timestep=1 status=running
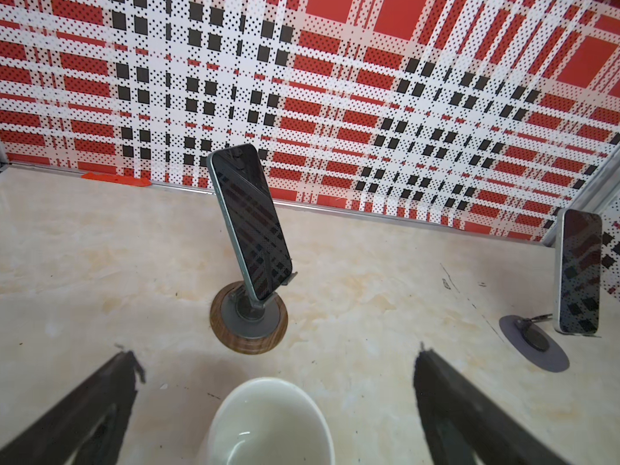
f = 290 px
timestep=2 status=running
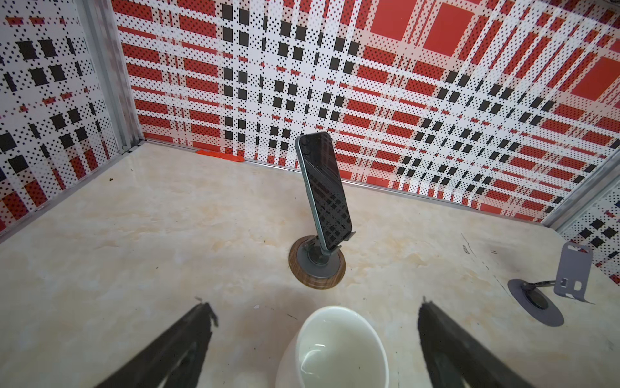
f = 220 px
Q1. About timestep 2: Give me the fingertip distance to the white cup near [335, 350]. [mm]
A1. 179

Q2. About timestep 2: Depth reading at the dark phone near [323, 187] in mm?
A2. 291

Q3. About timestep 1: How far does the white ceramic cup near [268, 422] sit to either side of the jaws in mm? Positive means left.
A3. 3

